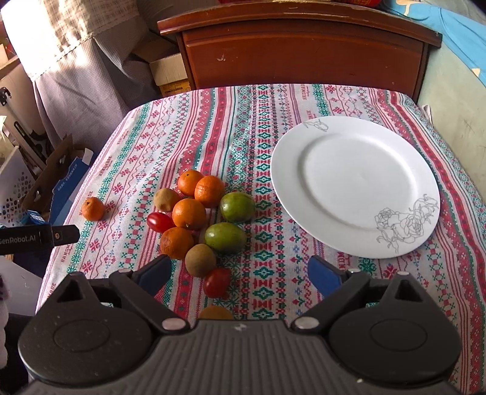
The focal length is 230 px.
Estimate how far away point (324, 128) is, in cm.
26.8
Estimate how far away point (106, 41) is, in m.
0.351
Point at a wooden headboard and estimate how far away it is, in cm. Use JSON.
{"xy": [262, 41], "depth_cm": 29.6}
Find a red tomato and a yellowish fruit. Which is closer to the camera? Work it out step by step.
Red tomato: pixel (216, 281), depth ≈ 17.2 cm
Yellowish fruit: pixel (166, 198), depth ≈ 22.4 cm
Comparison: 17.2 < 22.4
Closer: red tomato
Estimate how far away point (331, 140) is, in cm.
26.2
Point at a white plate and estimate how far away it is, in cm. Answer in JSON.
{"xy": [357, 187], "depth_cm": 21.8}
